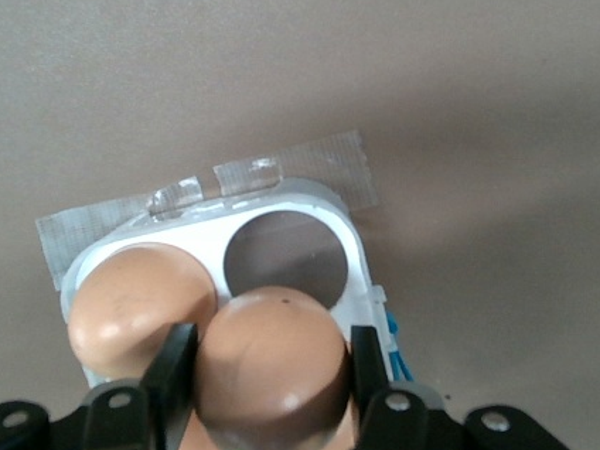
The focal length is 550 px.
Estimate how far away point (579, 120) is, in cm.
20.5
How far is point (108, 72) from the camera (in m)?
0.205
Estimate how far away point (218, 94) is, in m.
0.206
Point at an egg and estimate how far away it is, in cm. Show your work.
Position in the image: (149, 287)
Edge pixels: (74, 351), (199, 263)
Size in pixels = sqrt((199 - 74)^2 + (351 - 263)^2) = 153 px
Physical size ≈ 4.4 cm
Depth = focal length * physical size / size in pixels = 550 * 4.4 / 153 = 15.8 cm
